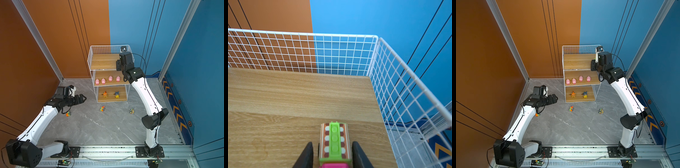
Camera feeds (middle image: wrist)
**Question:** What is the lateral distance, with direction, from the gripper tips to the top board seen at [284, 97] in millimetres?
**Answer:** Left by 71 mm.

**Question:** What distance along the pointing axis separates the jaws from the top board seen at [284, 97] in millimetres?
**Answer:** Approx. 74 mm.

